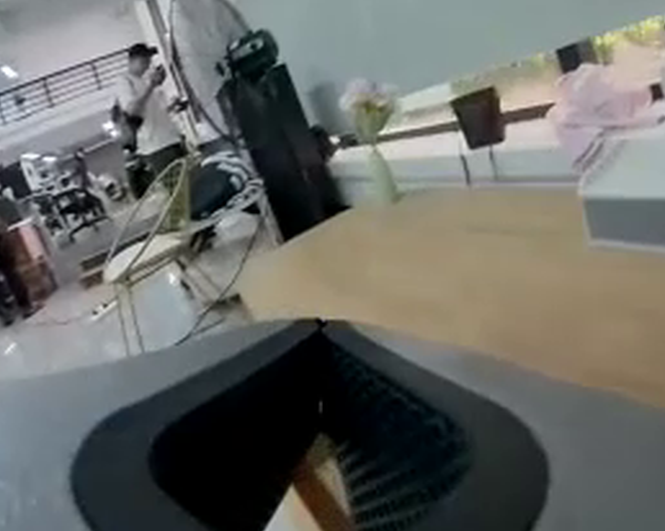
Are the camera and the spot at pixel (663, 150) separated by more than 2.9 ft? No.
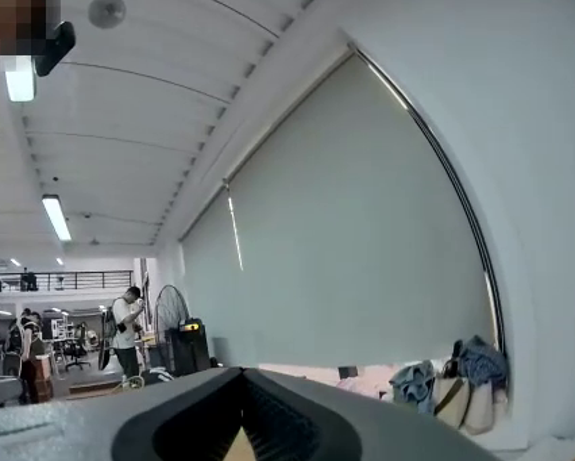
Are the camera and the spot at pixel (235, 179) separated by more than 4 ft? Yes.
